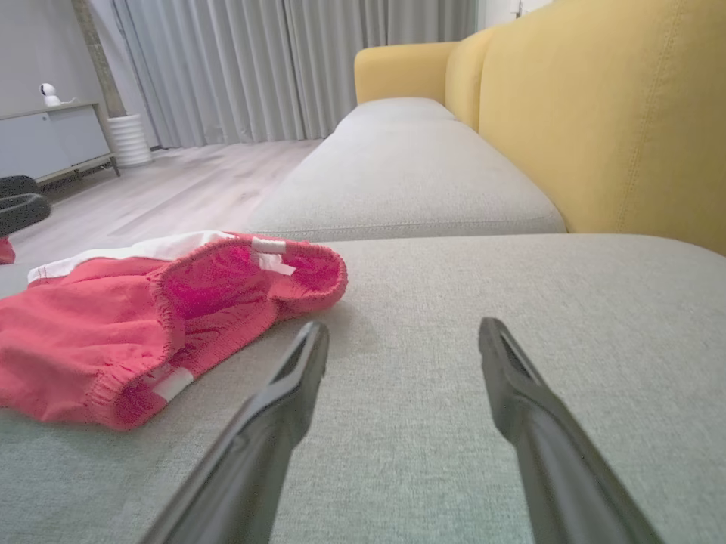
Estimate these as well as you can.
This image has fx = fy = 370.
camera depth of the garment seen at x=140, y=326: 25 cm
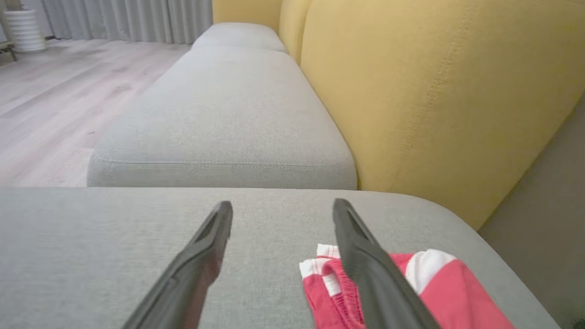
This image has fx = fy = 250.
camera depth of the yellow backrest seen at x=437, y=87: 40 cm
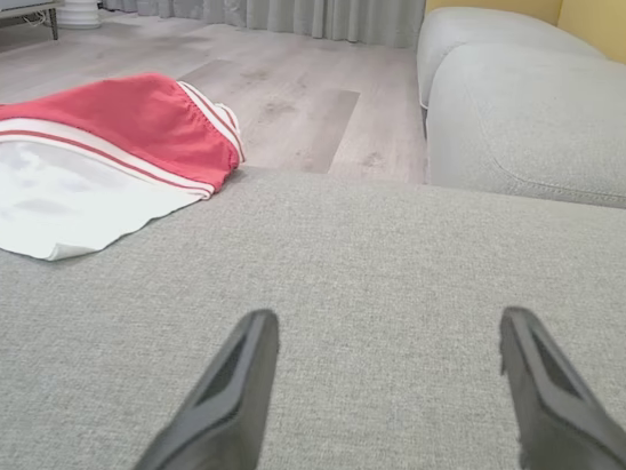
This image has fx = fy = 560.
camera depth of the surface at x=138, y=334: 28 cm
